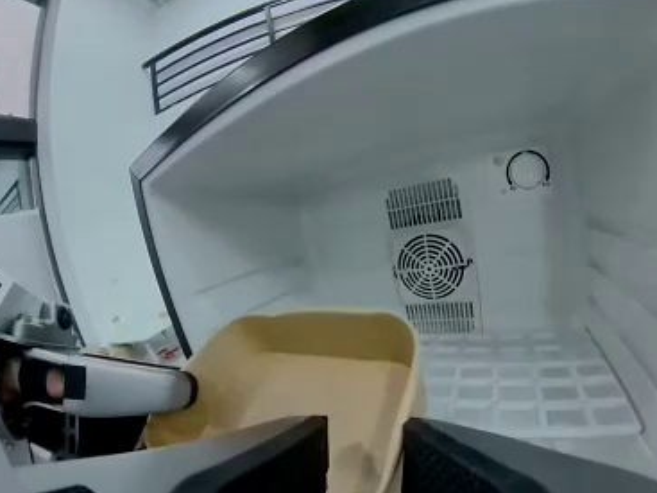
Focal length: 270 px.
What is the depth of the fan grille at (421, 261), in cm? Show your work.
True size ≈ 8.1 cm
Edge pixels: (400, 251), (461, 281)
Size in pixels = √((461 - 400)² + (281 - 251)²) = 68 px
Distance = focal length · true size / size in pixels = 270 · 8.1 / 68 = 32.2 cm
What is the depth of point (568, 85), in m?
0.125
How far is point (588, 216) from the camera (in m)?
0.210
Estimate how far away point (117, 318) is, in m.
2.029
